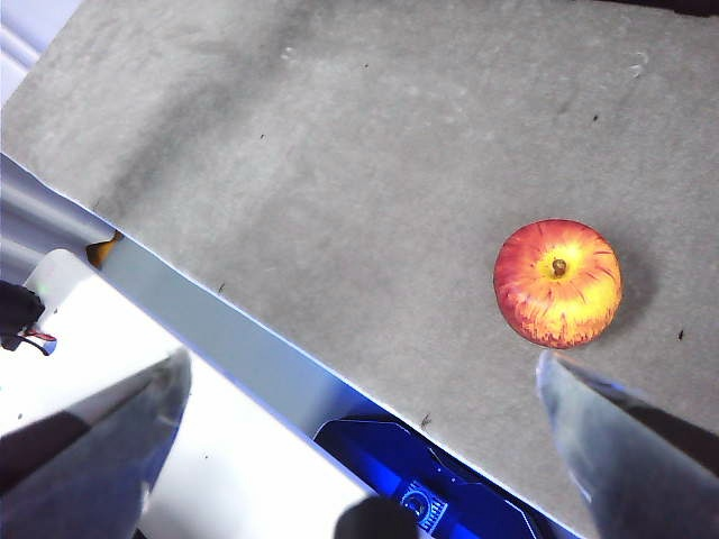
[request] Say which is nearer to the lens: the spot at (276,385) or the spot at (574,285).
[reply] The spot at (574,285).
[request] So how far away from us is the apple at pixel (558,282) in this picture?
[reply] About 27.4 cm.
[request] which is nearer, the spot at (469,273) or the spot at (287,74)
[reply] The spot at (469,273).
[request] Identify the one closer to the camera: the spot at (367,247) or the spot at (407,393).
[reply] The spot at (407,393).
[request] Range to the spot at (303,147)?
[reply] About 47.4 cm.
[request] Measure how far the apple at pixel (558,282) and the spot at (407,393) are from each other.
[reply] About 13.2 cm.
